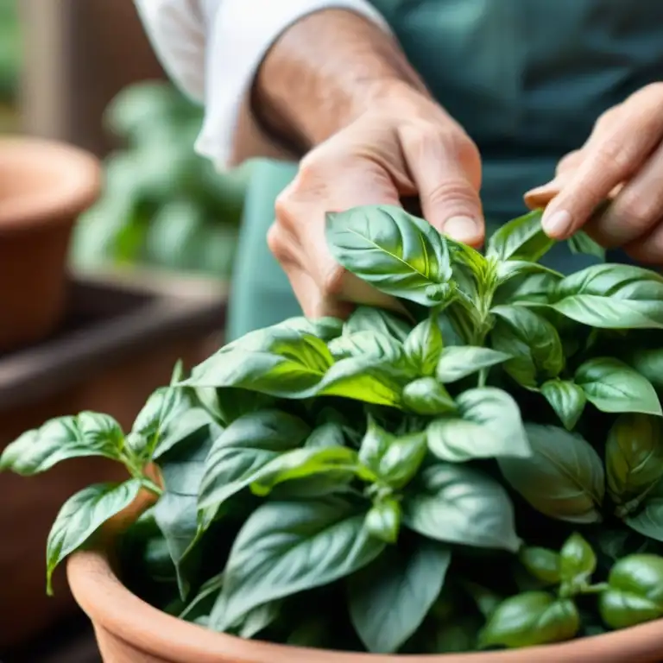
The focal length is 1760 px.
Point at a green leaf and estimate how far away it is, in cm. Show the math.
Position in the image: (291, 553)
Edge pixels: (211, 614), (363, 514)
Size in pixels = √((363 - 211)² + (614 - 514)²) = 182 px
Actual size ≈ 7.4 cm
Distance from the camera = focal length × actual size / size in pixels = 1760 × 7.4 / 182 = 71.6 cm
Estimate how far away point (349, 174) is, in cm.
88.0
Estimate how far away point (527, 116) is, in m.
1.117
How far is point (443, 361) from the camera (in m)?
0.750
